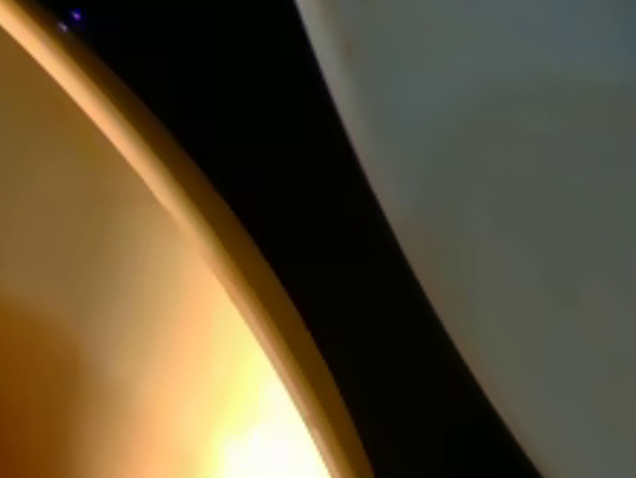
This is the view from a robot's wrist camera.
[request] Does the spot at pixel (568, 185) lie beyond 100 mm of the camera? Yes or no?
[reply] No
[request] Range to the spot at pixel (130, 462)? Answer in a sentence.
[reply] The camera depth at the spot at pixel (130, 462) is 106 mm.
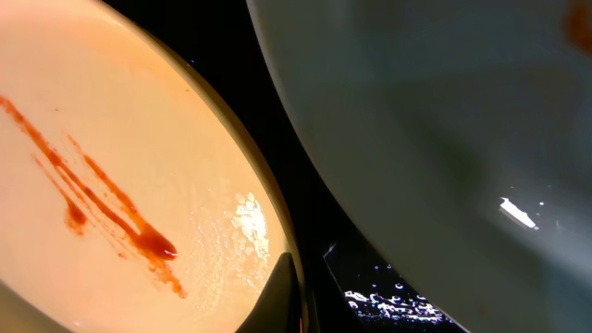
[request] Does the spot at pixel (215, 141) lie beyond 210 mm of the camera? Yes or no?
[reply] No
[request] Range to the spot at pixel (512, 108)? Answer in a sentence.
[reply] The camera depth at the spot at pixel (512, 108) is 61 mm.
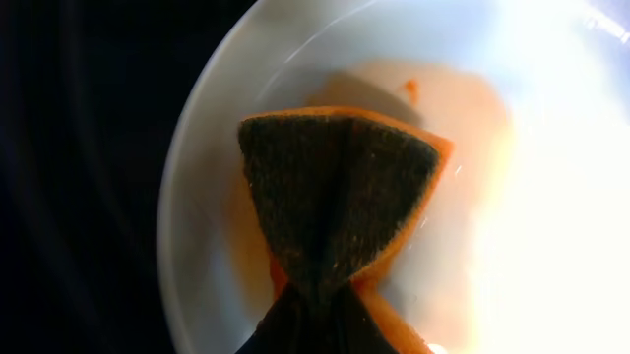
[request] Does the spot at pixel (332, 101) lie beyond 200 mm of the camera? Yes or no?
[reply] No
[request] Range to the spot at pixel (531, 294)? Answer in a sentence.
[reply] The camera depth at the spot at pixel (531, 294) is 105 mm.
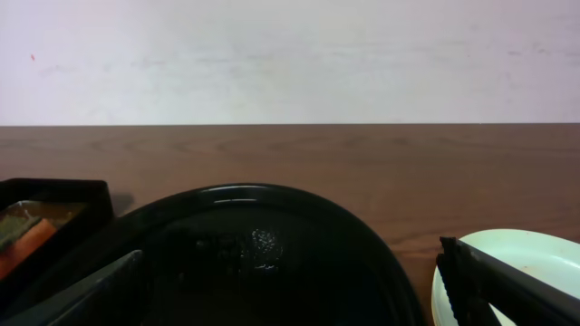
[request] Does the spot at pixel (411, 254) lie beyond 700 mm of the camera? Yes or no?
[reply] No
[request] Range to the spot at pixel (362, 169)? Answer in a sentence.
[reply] The camera depth at the spot at pixel (362, 169) is 454 mm.
